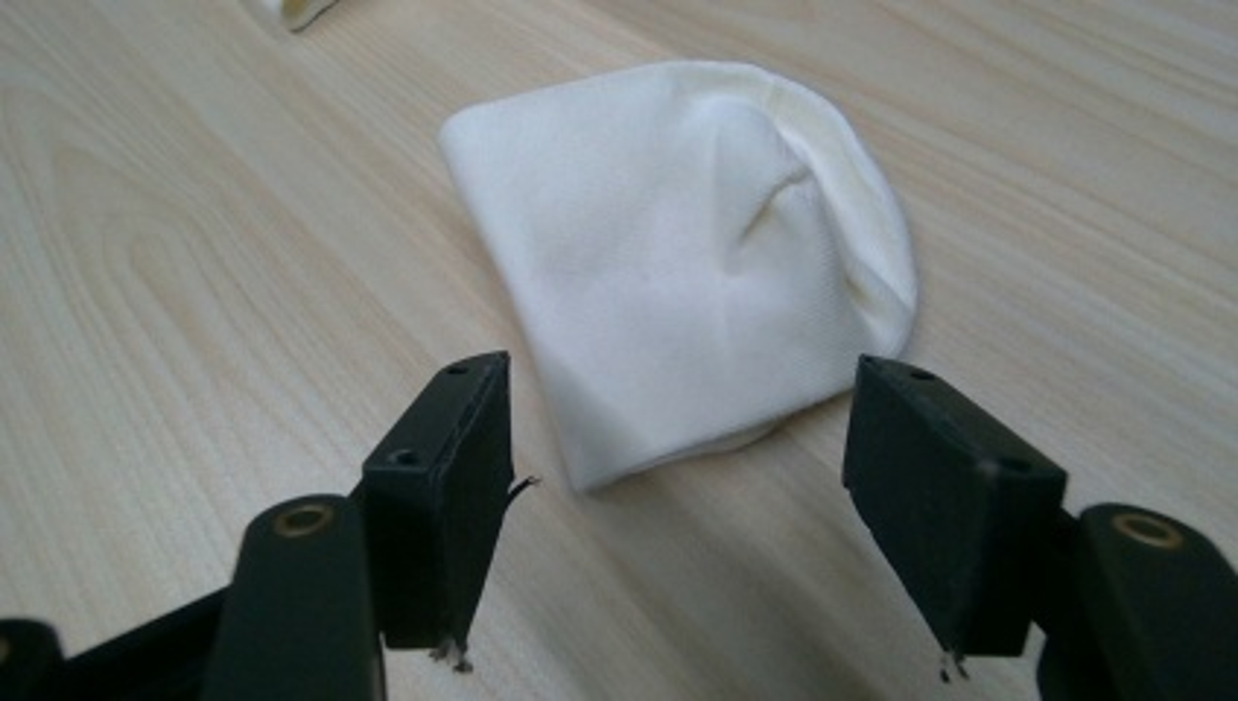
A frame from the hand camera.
Would you mind estimating how wide the white cloth near (x=673, y=185) is?
Answer: About 0.086 meters.
